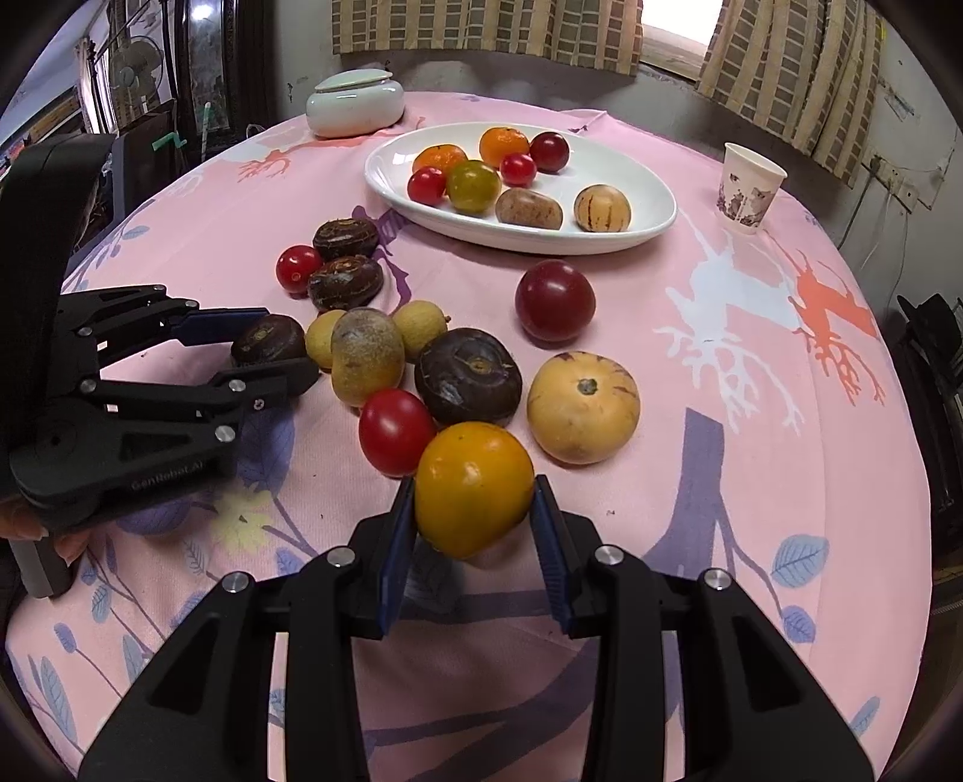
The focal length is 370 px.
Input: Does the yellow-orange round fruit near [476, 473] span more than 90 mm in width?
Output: No.
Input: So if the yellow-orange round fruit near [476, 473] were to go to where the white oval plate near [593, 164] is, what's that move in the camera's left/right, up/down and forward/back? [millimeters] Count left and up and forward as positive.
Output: [-117, 251, 206]
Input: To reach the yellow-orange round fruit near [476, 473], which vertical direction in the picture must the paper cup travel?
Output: down
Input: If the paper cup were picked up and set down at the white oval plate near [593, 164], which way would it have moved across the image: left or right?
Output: left
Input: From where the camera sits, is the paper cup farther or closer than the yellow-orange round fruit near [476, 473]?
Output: farther
